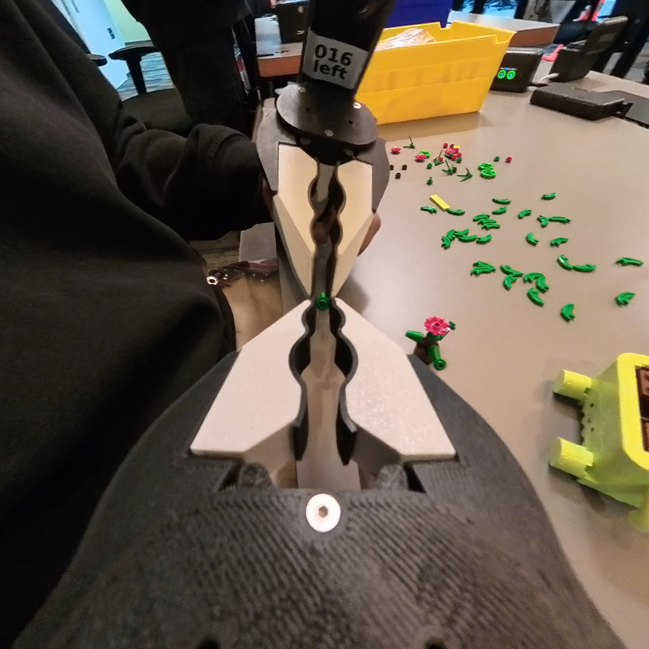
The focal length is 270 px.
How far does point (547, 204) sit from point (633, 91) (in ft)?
1.668

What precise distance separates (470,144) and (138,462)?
550mm

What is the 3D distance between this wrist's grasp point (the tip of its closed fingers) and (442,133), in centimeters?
48.1

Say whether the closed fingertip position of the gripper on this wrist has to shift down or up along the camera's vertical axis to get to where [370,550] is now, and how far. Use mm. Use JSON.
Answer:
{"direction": "down", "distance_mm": 52}

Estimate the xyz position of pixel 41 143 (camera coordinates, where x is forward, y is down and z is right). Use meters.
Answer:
(0.143, -0.095, -0.148)

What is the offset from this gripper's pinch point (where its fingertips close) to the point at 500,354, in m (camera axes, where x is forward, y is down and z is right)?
(0.045, 0.036, 0.128)

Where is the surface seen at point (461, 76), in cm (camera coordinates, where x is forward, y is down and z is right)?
(45.9, -41.9, 23.1)

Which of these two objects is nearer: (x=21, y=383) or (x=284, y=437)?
(x=284, y=437)

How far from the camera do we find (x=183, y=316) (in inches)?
7.13

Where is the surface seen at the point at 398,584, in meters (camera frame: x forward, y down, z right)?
(0.042, 0.040, 0.011)

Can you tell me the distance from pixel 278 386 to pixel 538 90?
73.3 centimetres

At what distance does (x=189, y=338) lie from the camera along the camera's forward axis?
0.186 metres

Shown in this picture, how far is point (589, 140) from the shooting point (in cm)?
40.6

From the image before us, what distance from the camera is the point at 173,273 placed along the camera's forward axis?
209 mm

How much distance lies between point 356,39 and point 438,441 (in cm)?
22.3

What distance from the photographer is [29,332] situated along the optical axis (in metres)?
0.111

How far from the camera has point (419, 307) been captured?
231 mm

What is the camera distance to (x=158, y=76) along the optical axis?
351.7 cm

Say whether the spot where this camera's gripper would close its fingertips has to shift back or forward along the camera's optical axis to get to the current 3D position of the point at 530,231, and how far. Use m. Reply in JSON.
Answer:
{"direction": "forward", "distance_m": 0.130}

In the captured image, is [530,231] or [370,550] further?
[530,231]

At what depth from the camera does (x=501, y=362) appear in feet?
0.636

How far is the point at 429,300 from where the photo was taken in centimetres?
23.4

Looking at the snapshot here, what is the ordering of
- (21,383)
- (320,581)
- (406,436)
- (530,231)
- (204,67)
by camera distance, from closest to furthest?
1. (320,581)
2. (406,436)
3. (21,383)
4. (530,231)
5. (204,67)

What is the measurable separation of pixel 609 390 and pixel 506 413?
0.050m

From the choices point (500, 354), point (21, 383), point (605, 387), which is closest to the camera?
point (21, 383)

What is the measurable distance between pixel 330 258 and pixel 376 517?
0.434 feet

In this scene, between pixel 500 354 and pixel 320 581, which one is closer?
pixel 320 581
